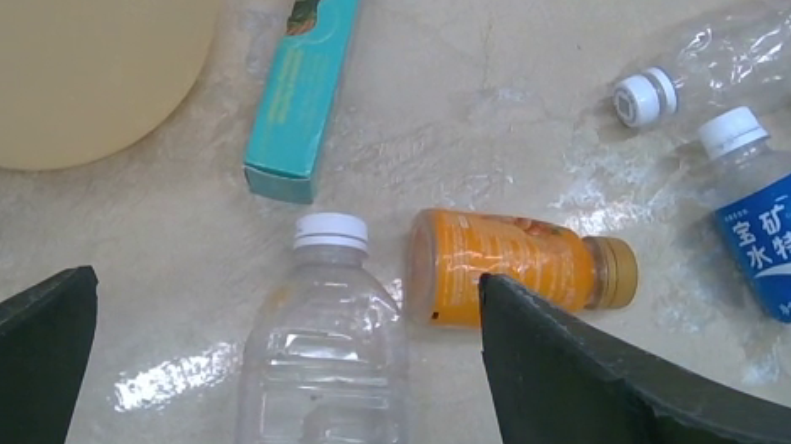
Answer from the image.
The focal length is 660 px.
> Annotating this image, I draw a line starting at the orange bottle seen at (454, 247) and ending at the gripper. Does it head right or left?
left
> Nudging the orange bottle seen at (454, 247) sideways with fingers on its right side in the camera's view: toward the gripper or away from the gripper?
toward the gripper
